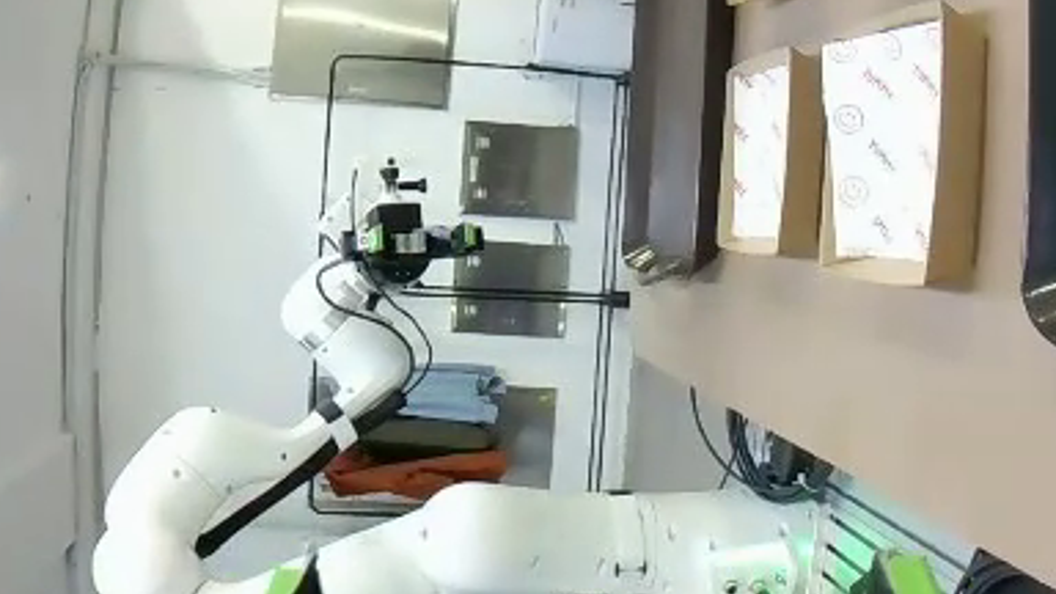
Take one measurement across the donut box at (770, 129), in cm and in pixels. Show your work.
Actual size ≈ 15.1 cm
Endpoints: (770, 53), (770, 254)
Size in pixels = 254 - 53 = 201 px
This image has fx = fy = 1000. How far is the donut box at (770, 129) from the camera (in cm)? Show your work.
Depth = focal length * actual size / size in pixels = 1000 * 15.1 / 201 = 75.1 cm
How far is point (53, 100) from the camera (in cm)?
354.0
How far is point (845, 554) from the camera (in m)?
0.90
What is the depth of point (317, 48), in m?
4.29
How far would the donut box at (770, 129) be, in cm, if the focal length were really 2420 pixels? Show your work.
Depth = focal length * actual size / size in pixels = 2420 * 15.1 / 201 = 181.8 cm
